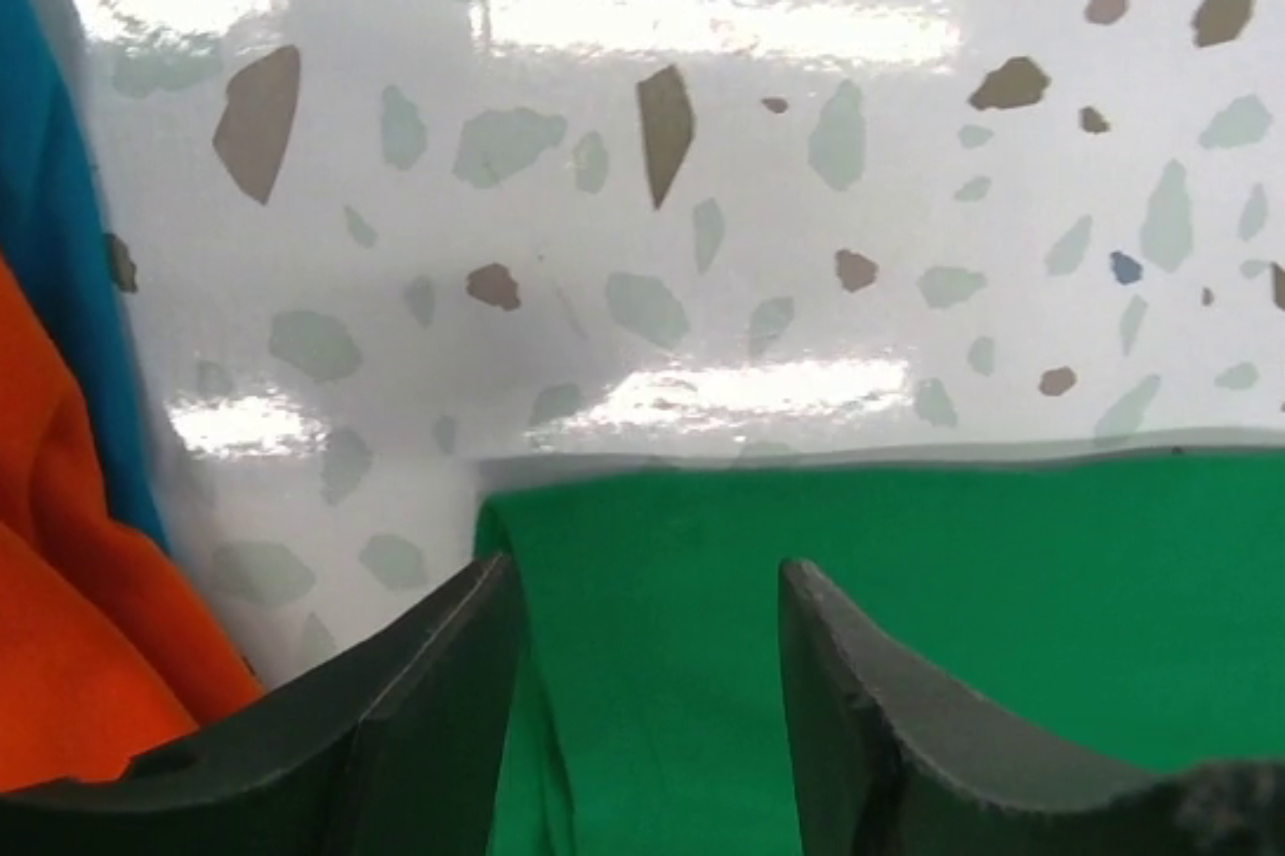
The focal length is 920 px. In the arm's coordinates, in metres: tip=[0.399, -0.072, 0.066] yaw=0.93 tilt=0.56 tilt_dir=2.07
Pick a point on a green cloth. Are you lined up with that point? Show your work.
Green cloth: pixel (1182, 609)
Spot straight below the gripper: (588, 449)
Gap right in the picture ≈ 0.167 m
Gap up in the picture ≈ -0.061 m
Picture right, in the arm's axes = (cos(yaw), sin(yaw)) = (cos(0.93), sin(0.93)) = (0.598, 0.802)
Picture up, in the arm's axes = (-sin(yaw), cos(yaw)) = (-0.802, 0.598)
Move = gap right × picture right + gap up × picture up = 0.167 × (0.598, 0.802) + (-0.061) × (-0.802, 0.598) = (0.149, 0.097) m
New position = tip + move = (0.399, -0.072) + (0.149, 0.097) = (0.548, 0.025) m
Distance to move = √(0.149² + 0.097²) = 0.178 m
Lined up (within 0.02 m)? 0.178 ≥ 0.02, so no
